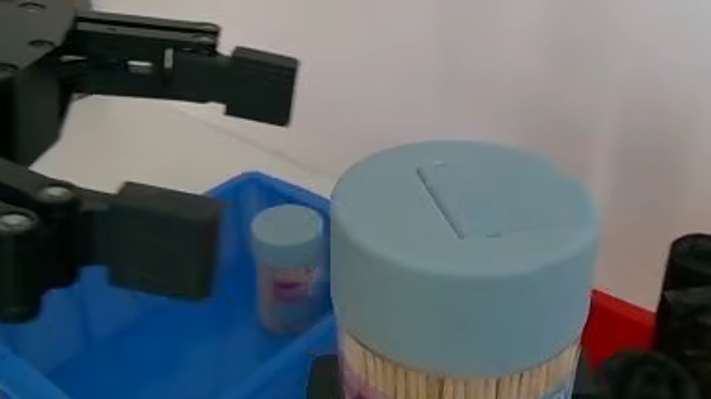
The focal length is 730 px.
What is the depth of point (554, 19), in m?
0.53
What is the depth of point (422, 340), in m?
0.11
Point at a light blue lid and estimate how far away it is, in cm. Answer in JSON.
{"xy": [465, 242], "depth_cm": 11.0}
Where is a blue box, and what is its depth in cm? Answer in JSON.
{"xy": [134, 385], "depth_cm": 47.4}
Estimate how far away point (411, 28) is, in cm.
60.1
